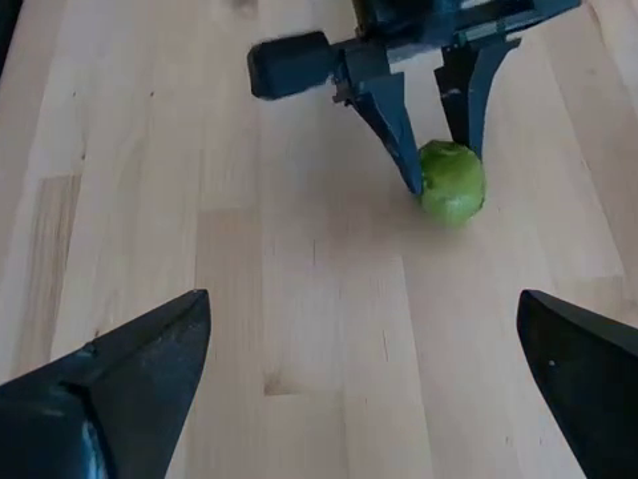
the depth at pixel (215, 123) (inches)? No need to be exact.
13 inches

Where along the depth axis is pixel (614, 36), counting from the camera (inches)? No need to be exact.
13 inches

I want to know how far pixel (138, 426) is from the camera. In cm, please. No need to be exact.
7 centimetres

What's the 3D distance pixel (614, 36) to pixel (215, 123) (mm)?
320 millimetres

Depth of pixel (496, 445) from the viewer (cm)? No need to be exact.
23 centimetres

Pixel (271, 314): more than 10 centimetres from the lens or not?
yes

